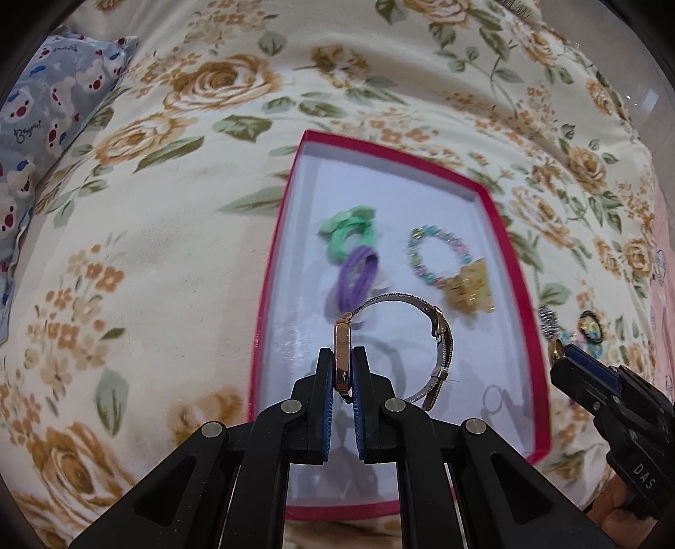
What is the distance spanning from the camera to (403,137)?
313mm

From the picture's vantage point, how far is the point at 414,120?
334 millimetres

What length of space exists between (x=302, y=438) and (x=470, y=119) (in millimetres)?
551

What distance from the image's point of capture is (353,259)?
0.570ft

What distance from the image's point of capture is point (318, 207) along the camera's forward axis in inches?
8.07

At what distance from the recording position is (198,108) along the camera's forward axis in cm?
26.5

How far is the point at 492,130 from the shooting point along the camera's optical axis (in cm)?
38.3

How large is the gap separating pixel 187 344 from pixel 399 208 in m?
0.206

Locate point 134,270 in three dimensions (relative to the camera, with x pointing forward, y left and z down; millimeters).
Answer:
(165, 172, -16)

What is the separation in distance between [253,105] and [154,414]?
0.378 metres

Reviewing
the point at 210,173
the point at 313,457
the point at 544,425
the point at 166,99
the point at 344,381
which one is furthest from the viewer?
the point at 166,99

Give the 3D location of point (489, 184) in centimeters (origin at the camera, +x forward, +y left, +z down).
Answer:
(30.2, -20.7, -14.7)

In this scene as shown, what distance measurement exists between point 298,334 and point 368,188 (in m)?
0.151

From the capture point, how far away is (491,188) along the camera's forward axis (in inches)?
11.78

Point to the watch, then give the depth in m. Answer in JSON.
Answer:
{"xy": [396, 351], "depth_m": 0.167}

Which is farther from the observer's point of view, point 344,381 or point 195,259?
point 195,259

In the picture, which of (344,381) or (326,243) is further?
(326,243)

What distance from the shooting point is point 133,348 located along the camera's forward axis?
0.466 feet
